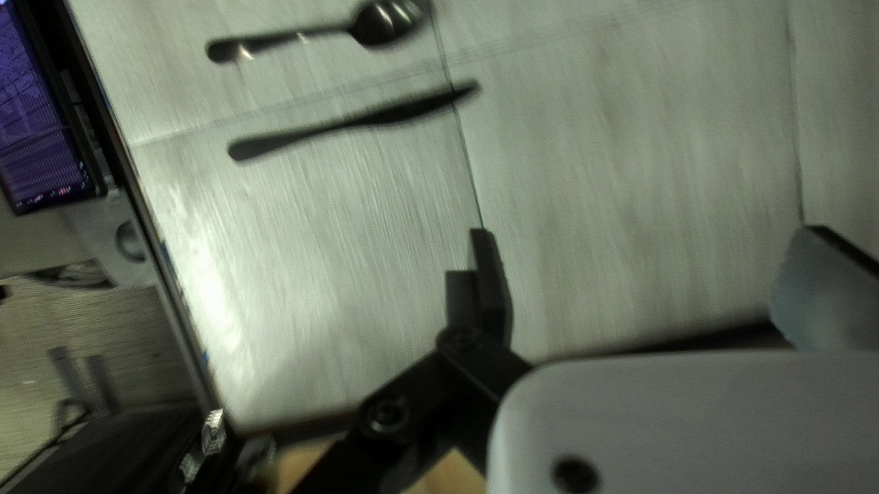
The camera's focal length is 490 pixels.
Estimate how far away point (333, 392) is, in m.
0.569
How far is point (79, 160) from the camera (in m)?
0.495
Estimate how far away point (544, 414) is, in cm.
7.6
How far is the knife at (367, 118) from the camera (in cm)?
48.0
